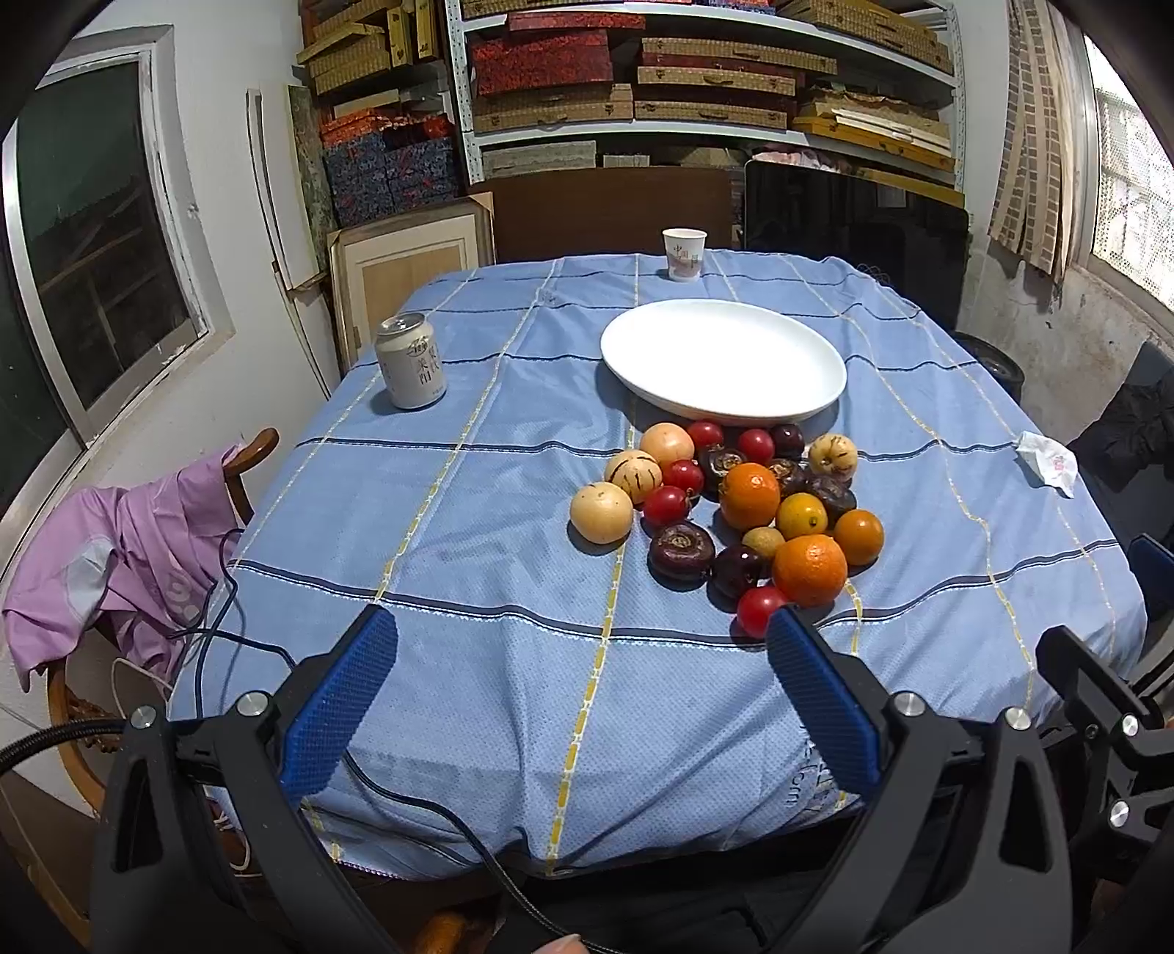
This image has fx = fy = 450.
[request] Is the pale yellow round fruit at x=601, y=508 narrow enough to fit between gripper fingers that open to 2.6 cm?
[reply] Nope.
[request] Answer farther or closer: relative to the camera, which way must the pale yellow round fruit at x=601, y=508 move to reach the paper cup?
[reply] Farther.
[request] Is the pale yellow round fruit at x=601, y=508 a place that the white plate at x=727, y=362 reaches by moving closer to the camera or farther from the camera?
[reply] Closer.
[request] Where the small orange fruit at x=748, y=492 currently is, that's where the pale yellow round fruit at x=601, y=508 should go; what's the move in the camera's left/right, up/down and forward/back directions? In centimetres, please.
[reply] Right by 9.4 cm, up by 1.0 cm, back by 1.5 cm.
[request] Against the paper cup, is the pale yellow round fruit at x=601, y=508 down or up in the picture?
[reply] Down.
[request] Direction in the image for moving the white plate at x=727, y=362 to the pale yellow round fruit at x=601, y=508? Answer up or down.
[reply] Down.
